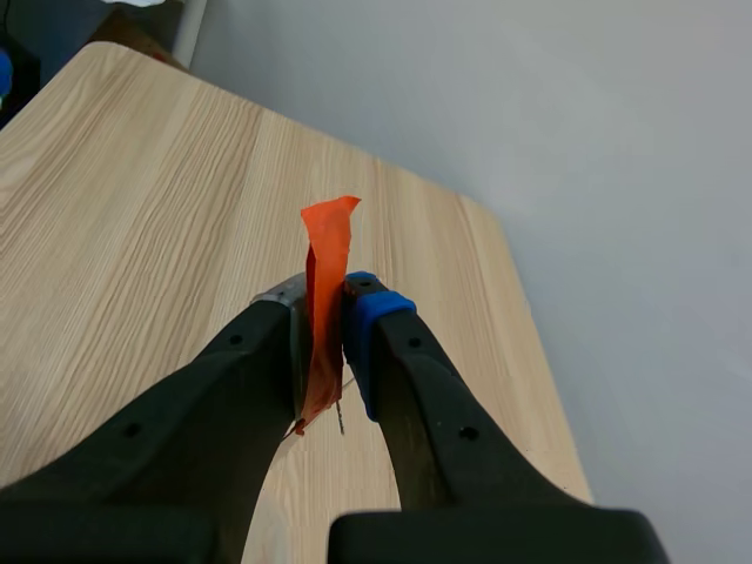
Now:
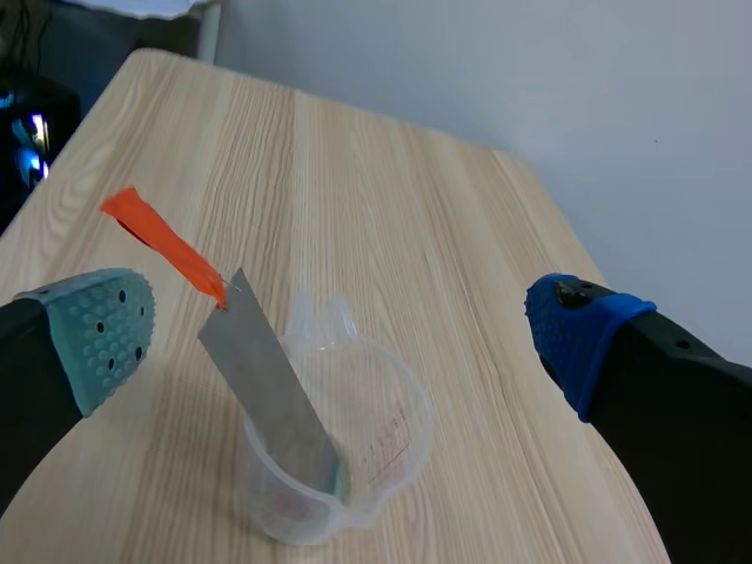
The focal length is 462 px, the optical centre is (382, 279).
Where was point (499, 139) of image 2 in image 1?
[471, 190]
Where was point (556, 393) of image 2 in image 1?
hidden
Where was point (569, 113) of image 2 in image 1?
[542, 179]
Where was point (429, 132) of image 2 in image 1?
[399, 173]
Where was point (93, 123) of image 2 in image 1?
[18, 129]
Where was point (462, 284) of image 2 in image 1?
hidden
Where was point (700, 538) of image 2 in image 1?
on the gripper
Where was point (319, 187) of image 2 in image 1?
[262, 231]
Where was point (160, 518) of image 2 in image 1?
out of view
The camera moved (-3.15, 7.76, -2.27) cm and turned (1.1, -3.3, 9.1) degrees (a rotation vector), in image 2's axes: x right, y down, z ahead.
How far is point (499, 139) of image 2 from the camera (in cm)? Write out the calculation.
Same point in image 1: (471, 190)
Lens distortion: small
Corrected for the turn = (471, 190) rotated by (-1.1, 3.3, -9.1) degrees = (484, 183)
Parallax in y = 183 - 139 = 44 px
Pixels from centre = 183 - 279 = -96 px
Depth = (focal length * move down - pixels from centre * move ahead) / parallax = (462 * 7.76 - (-96) * (-2.27)) / 44 = (3585.12 - 217.92) / 44 = 3367.2 / 44 = 76.5 cm
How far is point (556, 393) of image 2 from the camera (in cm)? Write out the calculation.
Same point in image 1: hidden, so can't triangulate
Depth ~ 40.1 cm
